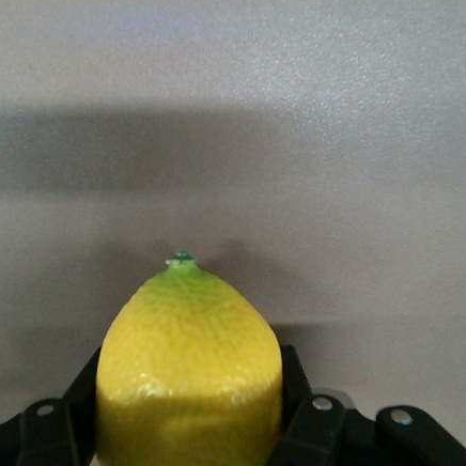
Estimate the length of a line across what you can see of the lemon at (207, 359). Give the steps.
Real size ≈ 5.3 cm
Endpoints: (99, 359), (280, 359)
Apparent size = 280 − 99 = 181 px
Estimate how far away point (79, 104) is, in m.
0.141
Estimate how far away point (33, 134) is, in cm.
14.3
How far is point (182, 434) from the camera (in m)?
0.102
